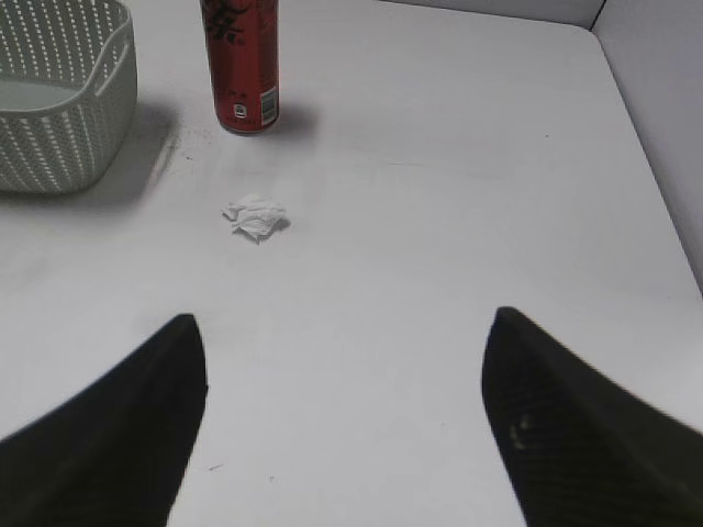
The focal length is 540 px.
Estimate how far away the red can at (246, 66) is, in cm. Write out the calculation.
Physical size ~ 5.3 cm
Edge pixels: (209, 67), (278, 66)
Size in pixels = sqrt((278 - 209)**2 + (67 - 66)**2) = 69 px
Depth = focal length * physical size / size in pixels = 540 * 5.3 / 69 = 41.5 cm
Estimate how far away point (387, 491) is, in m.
0.284
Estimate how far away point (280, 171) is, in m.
0.435
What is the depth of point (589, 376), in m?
0.091
